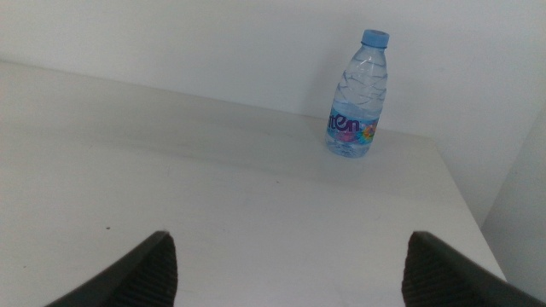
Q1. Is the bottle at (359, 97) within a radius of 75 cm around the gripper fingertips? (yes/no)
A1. Yes.

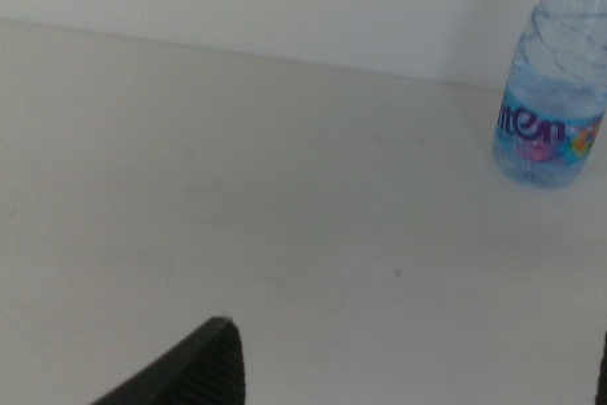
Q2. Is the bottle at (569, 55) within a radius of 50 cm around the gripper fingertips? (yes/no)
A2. Yes.

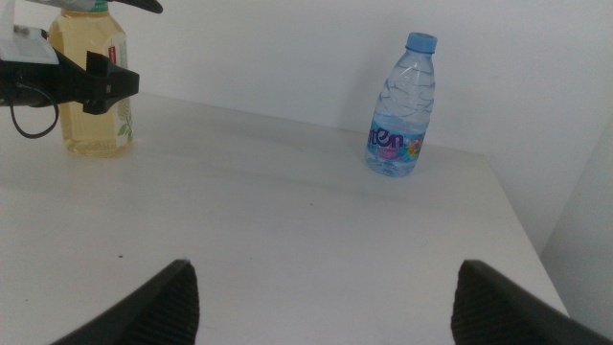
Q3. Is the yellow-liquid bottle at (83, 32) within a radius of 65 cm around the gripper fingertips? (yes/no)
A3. Yes.

